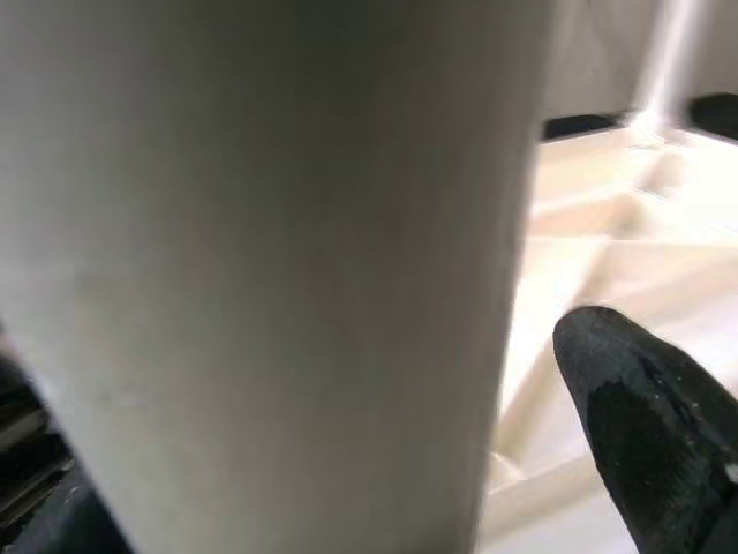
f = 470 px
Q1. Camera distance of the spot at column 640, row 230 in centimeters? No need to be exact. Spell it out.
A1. thirty centimetres

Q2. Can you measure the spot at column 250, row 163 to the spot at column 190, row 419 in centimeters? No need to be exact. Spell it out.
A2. four centimetres

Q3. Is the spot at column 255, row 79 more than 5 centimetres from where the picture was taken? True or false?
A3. true

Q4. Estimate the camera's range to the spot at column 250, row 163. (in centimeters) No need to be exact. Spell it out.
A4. seven centimetres

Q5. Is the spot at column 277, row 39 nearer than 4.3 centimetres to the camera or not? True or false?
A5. false

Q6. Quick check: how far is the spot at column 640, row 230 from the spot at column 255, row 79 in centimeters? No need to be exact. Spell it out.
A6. thirty centimetres

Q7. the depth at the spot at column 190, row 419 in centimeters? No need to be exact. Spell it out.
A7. six centimetres

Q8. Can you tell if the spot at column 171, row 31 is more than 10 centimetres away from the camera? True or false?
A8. false

